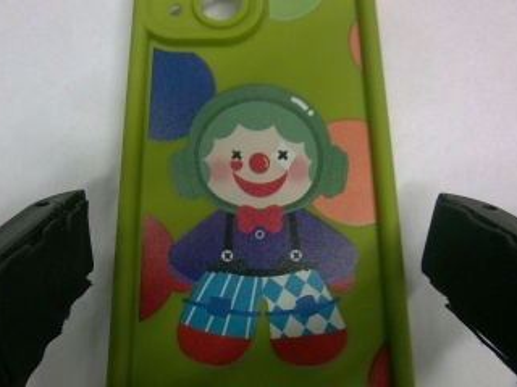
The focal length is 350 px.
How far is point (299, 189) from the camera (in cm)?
9.6
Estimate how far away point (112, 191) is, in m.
0.11
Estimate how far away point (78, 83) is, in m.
0.12
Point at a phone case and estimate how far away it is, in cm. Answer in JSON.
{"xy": [259, 282], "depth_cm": 9.1}
